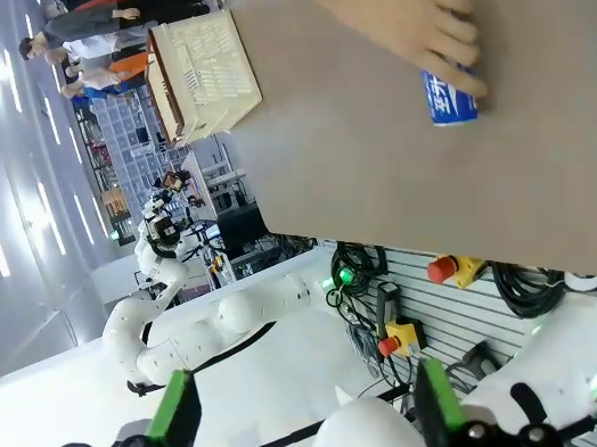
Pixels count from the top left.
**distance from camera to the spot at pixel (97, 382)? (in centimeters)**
around 165.1 cm

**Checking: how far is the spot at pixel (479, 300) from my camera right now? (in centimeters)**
around 65.6 cm

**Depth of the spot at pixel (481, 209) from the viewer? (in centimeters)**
around 44.0 cm

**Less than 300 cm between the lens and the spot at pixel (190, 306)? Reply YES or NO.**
YES

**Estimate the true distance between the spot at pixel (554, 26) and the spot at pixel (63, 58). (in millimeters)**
around 3581 mm

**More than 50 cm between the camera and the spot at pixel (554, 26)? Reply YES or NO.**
NO

